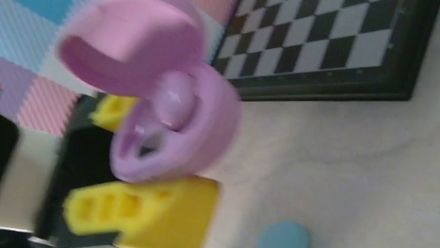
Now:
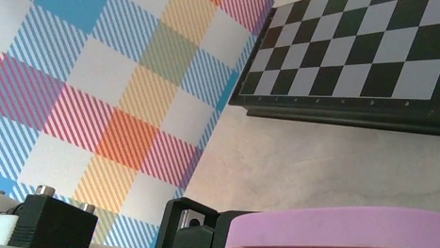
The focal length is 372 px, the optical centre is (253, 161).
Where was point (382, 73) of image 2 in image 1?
[338, 46]
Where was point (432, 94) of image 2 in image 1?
[382, 61]
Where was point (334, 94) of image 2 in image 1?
[295, 70]
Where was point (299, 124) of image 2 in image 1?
[266, 104]
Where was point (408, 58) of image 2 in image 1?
[360, 31]
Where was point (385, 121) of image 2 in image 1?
[343, 91]
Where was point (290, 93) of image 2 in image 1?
[256, 74]
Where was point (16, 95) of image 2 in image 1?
out of view
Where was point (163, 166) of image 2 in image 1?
hidden
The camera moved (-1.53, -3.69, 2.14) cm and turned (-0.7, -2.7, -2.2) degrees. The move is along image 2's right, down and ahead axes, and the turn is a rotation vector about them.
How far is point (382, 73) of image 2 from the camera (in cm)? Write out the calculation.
Same point in image 1: (338, 46)
Lens distortion: small
Corrected for the turn = (338, 46) rotated by (0.7, 2.7, 2.2) degrees = (362, 43)
Shift in y = 43 - 73 = -30 px
Pixels from centre = 43 - 161 = -118 px
Depth = (focal length × move down - pixels from centre × move ahead) / shift = (372 × (-3.69) - (-118) × 2.14) / (-30) = (-1372.68 - (-252.52)) / (-30) = -1120.16 / (-30) = 37.3 cm
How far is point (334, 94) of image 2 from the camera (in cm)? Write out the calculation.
Same point in image 1: (295, 70)
Lens distortion: small
Corrected for the turn = (295, 70) rotated by (0.7, 2.7, 2.2) degrees = (317, 67)
Shift in y = 67 - 94 = -27 px
Pixels from centre = 67 - 161 = -94 px
Depth = (focal length × move down - pixels from centre × move ahead) / shift = (372 × (-3.69) - (-94) × 2.14) / (-27) = (-1372.68 - (-201.16)) / (-27) = -1171.52 / (-27) = 43.4 cm
